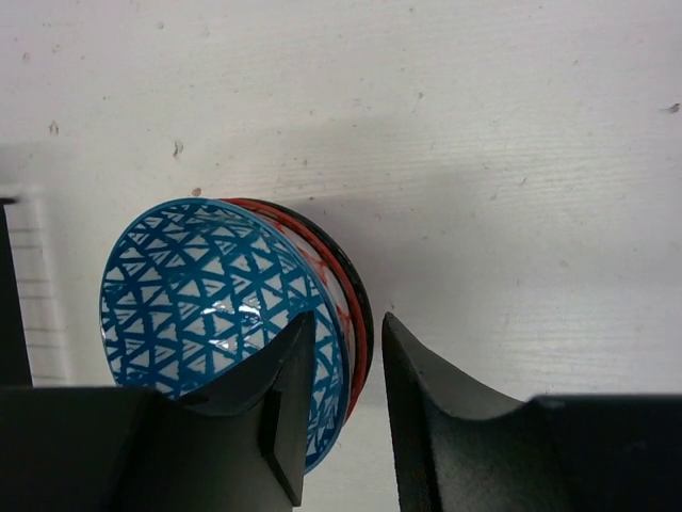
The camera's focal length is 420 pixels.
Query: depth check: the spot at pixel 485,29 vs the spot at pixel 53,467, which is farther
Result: spot at pixel 485,29
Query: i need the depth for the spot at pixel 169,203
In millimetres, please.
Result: 154
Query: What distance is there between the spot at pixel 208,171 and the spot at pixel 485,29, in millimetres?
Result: 165
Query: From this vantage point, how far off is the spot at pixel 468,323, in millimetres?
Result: 222
